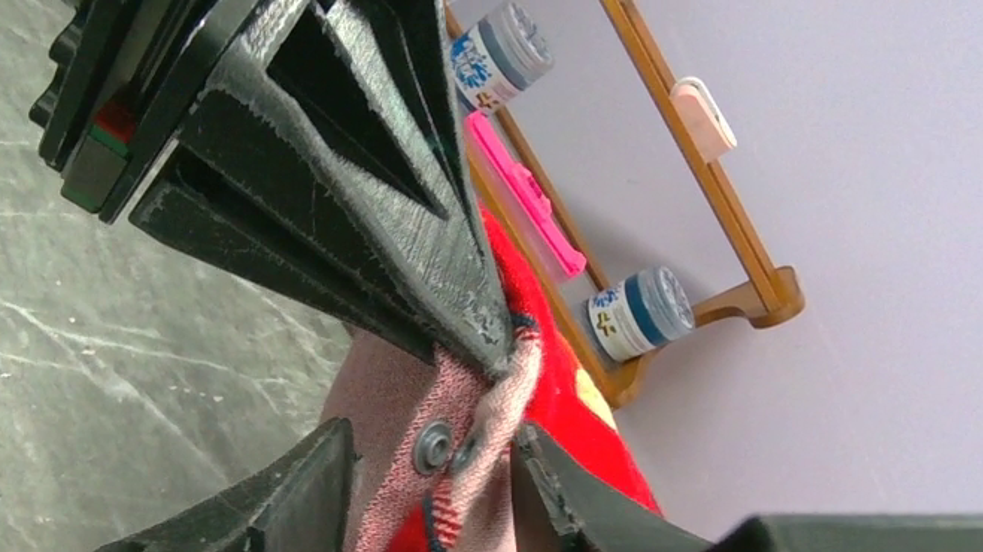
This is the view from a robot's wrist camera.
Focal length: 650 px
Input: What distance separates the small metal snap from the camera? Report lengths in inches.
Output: It's roughly 5.1 in from the lens.
